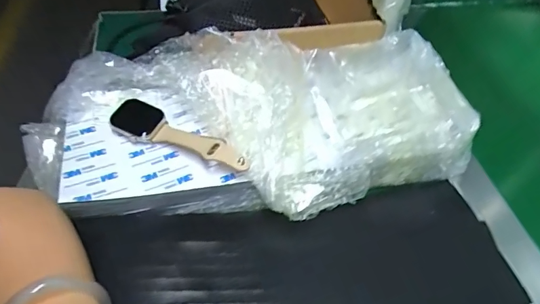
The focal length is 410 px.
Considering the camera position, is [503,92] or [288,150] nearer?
[288,150]

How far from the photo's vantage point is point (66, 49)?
482mm

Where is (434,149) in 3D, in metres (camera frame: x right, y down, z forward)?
(0.139, -0.002, 0.342)

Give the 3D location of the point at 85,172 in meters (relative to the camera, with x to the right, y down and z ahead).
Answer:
(-0.144, 0.016, 0.318)

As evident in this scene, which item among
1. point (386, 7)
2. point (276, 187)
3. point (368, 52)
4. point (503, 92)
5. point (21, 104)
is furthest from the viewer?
point (503, 92)

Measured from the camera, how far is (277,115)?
13.23 inches

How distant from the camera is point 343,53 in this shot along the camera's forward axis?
400 mm

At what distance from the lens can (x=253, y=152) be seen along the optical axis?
327 millimetres

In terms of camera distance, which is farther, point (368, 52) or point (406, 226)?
point (368, 52)

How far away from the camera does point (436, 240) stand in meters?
0.36

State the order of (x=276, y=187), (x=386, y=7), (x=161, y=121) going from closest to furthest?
(x=276, y=187) → (x=161, y=121) → (x=386, y=7)

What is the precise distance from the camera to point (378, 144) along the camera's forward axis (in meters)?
0.32

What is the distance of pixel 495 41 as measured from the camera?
1.34 meters

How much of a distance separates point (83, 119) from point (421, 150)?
29.1cm

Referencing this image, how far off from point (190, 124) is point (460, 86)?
1357mm

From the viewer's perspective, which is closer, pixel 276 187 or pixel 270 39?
pixel 276 187

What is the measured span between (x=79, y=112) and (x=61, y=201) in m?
0.09

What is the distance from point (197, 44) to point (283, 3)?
0.11 m

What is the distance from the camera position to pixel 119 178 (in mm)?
318

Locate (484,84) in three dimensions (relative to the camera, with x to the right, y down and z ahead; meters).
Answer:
(0.770, -0.243, 1.459)

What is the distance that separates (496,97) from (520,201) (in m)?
0.69

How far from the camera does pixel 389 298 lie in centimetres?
36.2

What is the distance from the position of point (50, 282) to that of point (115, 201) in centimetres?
8.1
